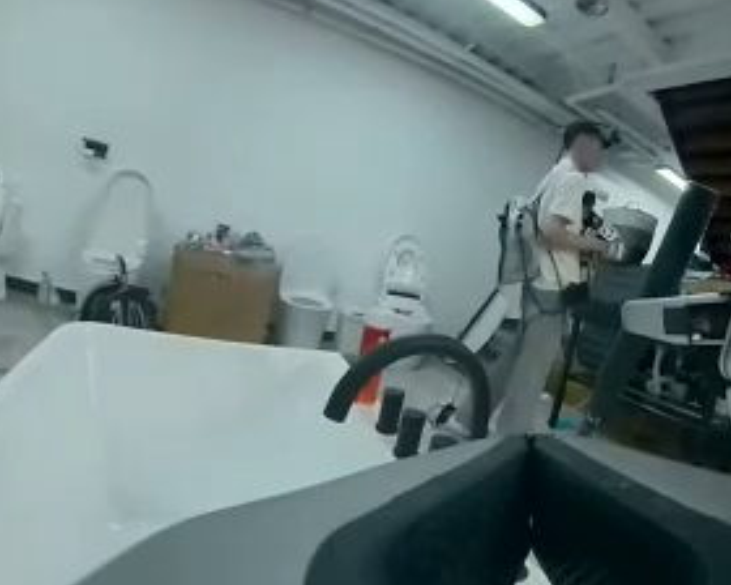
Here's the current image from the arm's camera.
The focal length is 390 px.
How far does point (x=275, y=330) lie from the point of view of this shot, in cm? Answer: It's roughly 380.5 centimetres from the lens.
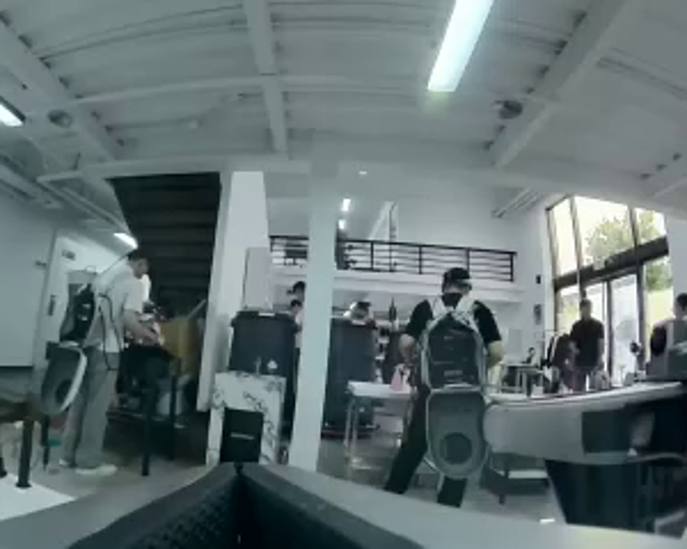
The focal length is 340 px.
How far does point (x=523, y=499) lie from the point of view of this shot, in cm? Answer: It's roughly 321.6 centimetres from the lens.
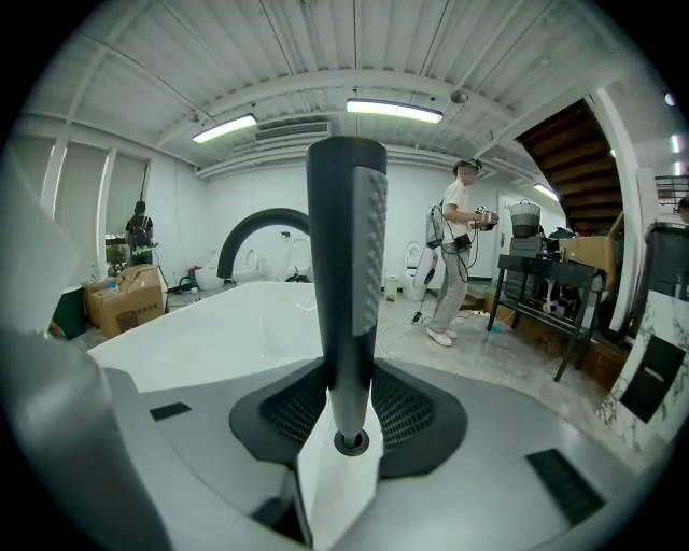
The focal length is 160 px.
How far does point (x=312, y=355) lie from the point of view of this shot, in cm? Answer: It's roughly 124.8 centimetres from the lens.
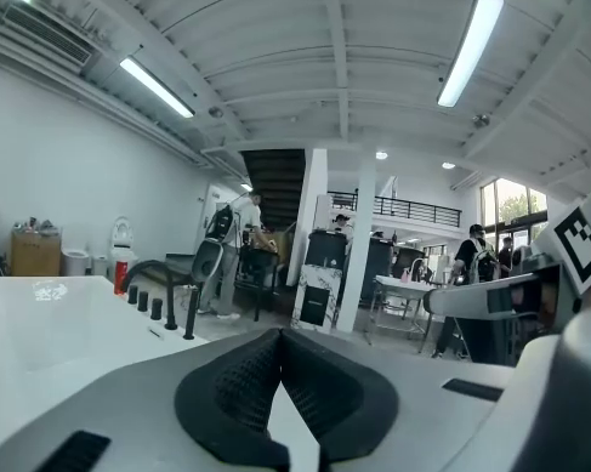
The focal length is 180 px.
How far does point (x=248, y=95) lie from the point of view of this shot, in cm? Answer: It's roughly 267.0 centimetres from the lens.
